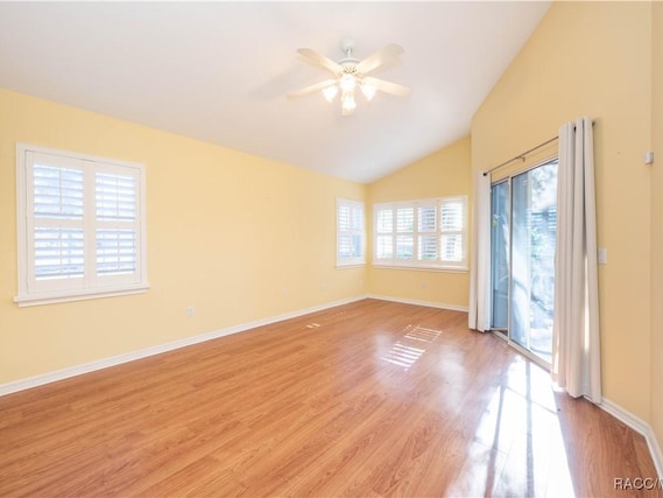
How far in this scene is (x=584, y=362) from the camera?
8.24 feet

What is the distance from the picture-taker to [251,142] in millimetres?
4173

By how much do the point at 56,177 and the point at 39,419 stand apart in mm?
2026

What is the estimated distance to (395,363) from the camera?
3271 mm

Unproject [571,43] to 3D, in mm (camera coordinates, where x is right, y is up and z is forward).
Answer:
(2051, 1754, 2659)

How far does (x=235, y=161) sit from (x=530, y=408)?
167 inches

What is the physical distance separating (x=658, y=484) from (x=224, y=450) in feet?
7.94

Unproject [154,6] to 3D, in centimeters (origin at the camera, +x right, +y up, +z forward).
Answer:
(-122, 166, 209)

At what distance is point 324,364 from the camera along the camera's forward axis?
3237 mm

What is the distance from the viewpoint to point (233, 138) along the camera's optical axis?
3969mm

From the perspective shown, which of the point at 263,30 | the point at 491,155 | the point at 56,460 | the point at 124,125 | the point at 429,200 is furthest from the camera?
the point at 429,200

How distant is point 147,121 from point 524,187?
4.32 m

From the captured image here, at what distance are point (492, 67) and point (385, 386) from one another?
12.0ft

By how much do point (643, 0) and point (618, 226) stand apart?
4.93ft

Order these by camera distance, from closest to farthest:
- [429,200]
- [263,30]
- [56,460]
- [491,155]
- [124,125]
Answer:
1. [56,460]
2. [263,30]
3. [124,125]
4. [491,155]
5. [429,200]

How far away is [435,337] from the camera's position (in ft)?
13.6

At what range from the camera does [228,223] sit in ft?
13.9

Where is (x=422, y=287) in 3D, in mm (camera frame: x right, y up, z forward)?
(1780, -758, 6069)

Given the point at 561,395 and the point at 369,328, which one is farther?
the point at 369,328

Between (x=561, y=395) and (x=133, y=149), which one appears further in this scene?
(x=133, y=149)

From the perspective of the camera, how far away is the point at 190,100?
3.11 m

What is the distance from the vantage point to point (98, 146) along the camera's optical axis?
3047 millimetres
